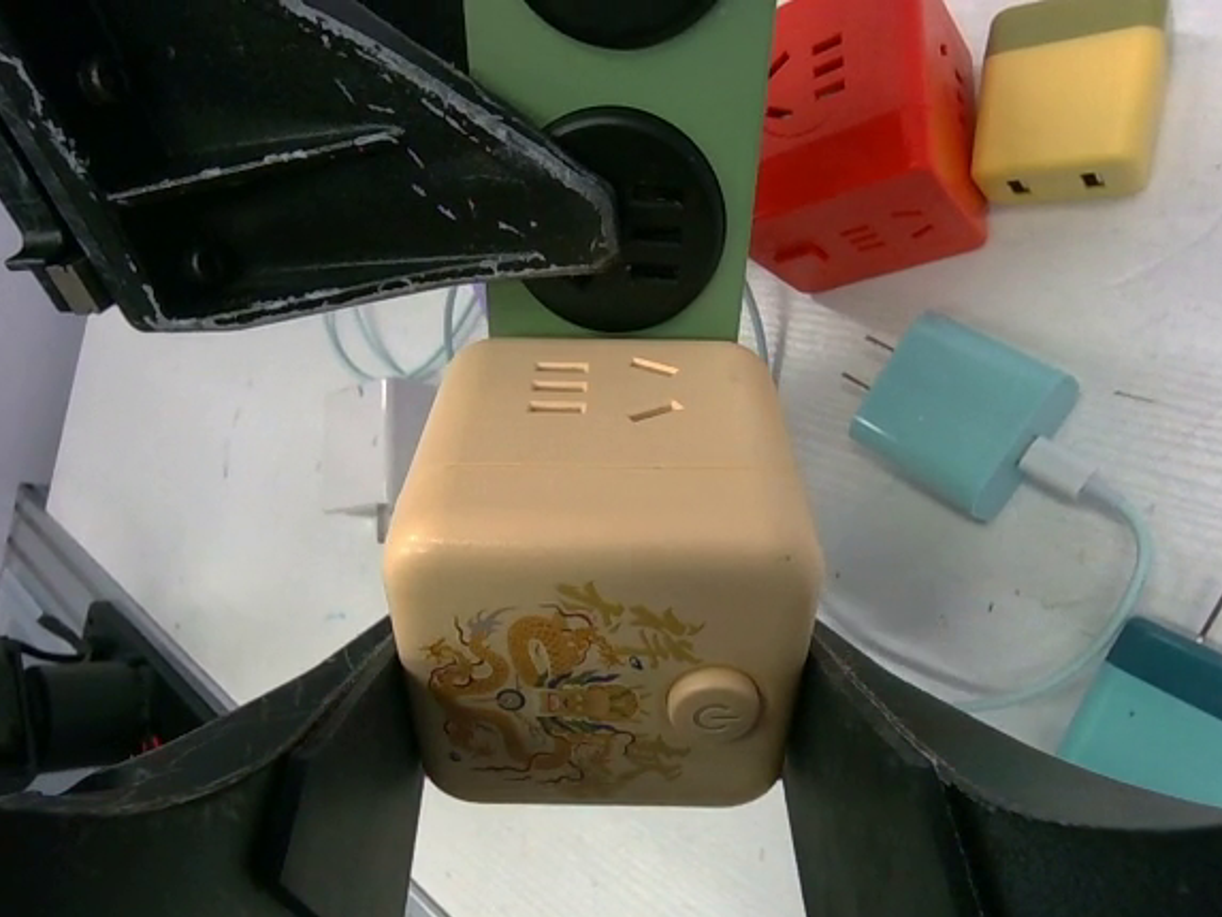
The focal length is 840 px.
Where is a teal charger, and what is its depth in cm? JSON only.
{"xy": [960, 404], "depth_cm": 21.7}
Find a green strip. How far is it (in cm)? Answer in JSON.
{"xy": [704, 79], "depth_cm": 11.9}
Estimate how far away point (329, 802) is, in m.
0.09
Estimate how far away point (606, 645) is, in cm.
10.6
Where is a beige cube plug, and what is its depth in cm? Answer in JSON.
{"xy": [604, 564], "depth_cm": 10.0}
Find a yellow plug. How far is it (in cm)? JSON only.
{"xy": [1073, 79], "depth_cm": 20.6}
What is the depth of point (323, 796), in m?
0.09
